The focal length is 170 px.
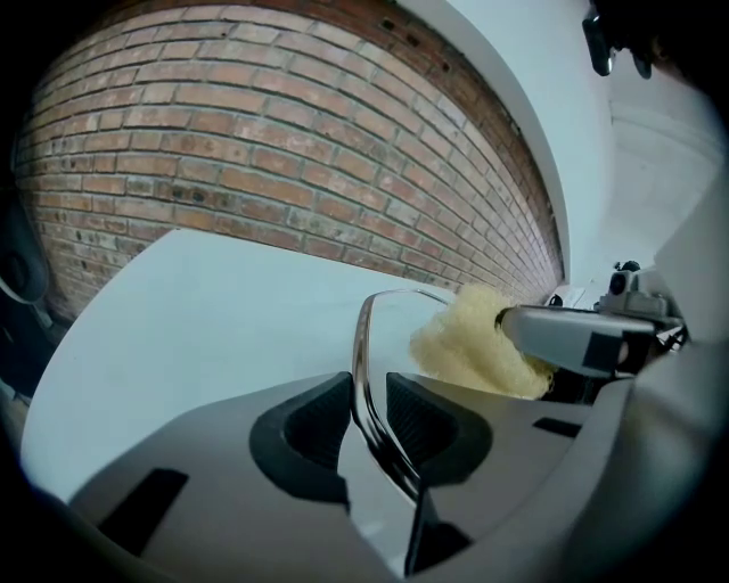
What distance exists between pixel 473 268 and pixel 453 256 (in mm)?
178

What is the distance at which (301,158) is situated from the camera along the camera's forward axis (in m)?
0.32

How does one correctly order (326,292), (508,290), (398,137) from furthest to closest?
(508,290) → (398,137) → (326,292)

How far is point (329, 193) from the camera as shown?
15.22 inches

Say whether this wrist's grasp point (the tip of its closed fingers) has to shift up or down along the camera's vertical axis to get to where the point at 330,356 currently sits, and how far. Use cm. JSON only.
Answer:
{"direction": "down", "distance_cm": 2.2}

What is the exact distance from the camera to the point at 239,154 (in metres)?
0.27

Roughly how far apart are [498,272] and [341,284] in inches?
38.36

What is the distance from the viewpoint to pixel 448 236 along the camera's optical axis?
1.906ft

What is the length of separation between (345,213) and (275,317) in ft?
1.11

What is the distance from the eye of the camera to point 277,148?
0.29 meters

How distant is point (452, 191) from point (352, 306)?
0.50m

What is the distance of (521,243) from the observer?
771mm

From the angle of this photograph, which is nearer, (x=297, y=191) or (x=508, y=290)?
(x=297, y=191)

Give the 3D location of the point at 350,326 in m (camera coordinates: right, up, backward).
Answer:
(-0.022, -0.052, -0.237)

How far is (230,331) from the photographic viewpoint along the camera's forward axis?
0.480ft

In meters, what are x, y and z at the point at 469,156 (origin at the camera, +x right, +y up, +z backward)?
(0.333, 0.427, -0.419)

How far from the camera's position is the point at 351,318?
25.1cm

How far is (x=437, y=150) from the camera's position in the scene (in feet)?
1.28

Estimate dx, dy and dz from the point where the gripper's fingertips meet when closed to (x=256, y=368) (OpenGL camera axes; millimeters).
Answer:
(-106, -18, -22)

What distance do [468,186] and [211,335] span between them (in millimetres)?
729

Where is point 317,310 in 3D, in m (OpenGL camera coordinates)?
(-0.068, -0.029, -0.234)

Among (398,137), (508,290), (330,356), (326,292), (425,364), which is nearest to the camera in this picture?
(425,364)

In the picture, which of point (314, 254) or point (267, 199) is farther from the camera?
point (314, 254)

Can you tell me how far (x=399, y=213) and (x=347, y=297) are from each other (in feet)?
1.07

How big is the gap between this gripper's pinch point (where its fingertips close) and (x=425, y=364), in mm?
33

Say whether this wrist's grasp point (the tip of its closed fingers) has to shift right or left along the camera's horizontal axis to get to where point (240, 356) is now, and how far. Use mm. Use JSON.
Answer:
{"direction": "left", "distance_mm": 124}

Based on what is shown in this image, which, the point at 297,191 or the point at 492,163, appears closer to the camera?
the point at 297,191
